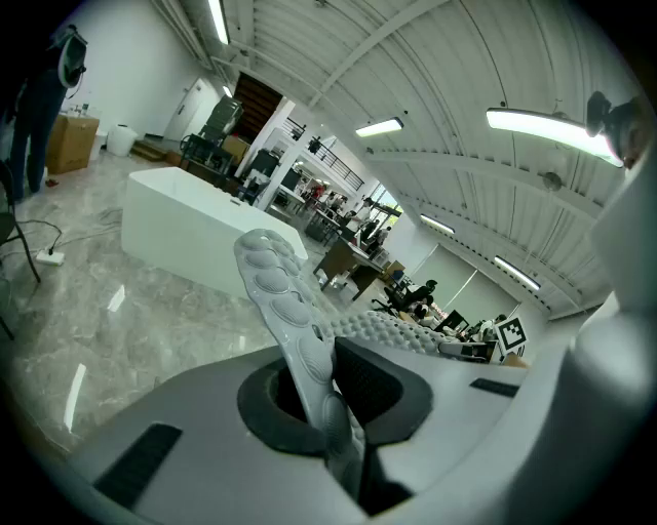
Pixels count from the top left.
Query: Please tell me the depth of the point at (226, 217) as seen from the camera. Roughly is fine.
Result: Its depth is about 0.9 metres.
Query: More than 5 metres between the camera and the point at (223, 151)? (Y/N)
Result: N
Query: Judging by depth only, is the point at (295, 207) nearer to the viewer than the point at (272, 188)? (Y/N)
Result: N
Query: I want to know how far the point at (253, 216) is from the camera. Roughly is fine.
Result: It's roughly 1.3 metres from the lens.
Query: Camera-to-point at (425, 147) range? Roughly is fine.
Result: Roughly 2.0 metres from the viewpoint.
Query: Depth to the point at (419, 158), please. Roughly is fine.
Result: About 2.2 metres from the camera.
